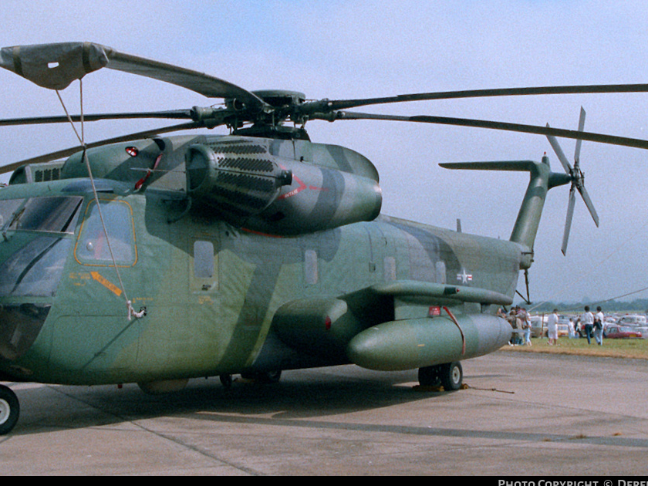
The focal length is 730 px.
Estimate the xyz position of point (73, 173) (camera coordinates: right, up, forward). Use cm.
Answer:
(-322, 90, 928)

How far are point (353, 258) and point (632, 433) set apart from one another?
493cm

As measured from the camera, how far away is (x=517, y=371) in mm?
15640

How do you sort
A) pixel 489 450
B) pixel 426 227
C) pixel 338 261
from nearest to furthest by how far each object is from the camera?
pixel 489 450
pixel 338 261
pixel 426 227

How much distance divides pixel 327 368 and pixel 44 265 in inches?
387

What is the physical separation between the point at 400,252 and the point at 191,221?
461cm

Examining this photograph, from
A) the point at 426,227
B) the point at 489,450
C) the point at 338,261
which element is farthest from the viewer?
the point at 426,227

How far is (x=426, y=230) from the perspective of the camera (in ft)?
45.3

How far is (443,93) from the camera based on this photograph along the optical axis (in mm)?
8643

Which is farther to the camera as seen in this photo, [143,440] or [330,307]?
[330,307]

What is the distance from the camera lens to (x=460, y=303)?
39.6ft

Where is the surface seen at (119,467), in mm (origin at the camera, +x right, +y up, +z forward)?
(-1807, -1985, 6410)

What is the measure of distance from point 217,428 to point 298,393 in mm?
3646

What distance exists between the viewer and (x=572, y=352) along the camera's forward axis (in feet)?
63.8

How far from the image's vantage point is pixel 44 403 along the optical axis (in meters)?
11.0

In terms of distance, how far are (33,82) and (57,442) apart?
3822mm

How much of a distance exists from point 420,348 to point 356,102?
3451 millimetres

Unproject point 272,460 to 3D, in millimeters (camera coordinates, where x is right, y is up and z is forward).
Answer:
(-470, -1993, 6680)

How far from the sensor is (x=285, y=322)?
10130 mm

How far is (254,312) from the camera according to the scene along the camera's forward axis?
32.5 ft

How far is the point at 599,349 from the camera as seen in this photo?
20.3 m

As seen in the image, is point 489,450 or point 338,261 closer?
point 489,450

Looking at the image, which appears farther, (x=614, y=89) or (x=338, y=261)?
(x=338, y=261)
